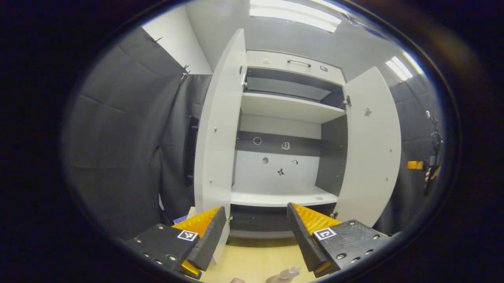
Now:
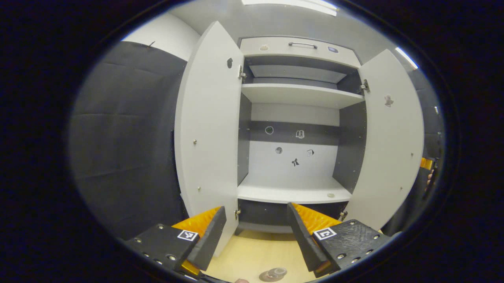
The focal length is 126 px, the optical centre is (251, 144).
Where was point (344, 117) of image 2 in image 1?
[325, 131]
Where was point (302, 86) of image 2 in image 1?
[294, 100]
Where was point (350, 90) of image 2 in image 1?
[333, 105]
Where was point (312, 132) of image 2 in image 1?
[296, 144]
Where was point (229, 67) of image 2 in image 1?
[239, 73]
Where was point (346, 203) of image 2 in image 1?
[334, 204]
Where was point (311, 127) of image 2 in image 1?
[296, 140]
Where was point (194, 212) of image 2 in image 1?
[202, 210]
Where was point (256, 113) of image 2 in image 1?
[245, 123]
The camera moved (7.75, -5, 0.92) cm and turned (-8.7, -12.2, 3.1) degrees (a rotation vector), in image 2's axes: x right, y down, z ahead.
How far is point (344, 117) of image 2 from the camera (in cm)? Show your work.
Match in image 1: (325, 131)
Lens distortion: too large to triangulate
Depth ~ 50.5 cm
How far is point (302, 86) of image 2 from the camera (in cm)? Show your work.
Match in image 1: (294, 100)
Lens distortion: too large to triangulate
Depth ~ 37.7 cm
